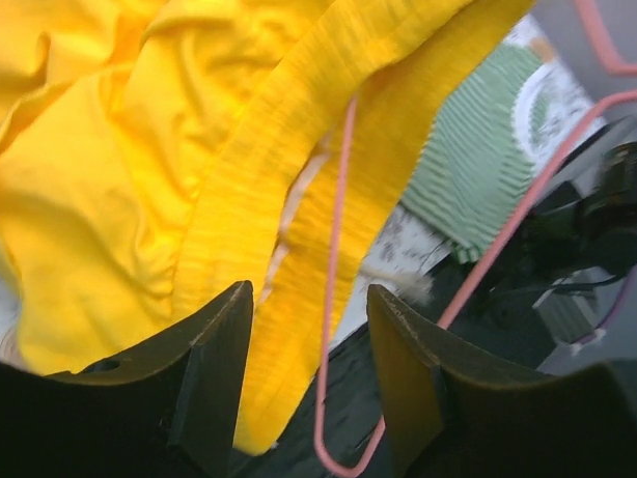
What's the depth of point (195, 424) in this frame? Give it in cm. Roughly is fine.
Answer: About 8 centimeters.
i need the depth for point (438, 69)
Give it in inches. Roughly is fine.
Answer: About 8 inches.
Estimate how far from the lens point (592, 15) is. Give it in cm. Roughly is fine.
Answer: About 52 centimeters.
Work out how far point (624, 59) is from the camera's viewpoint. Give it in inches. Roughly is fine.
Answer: About 20 inches.
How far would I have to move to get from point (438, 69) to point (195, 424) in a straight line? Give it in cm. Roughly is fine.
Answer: About 19 centimeters.
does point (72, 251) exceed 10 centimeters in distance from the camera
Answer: Yes.
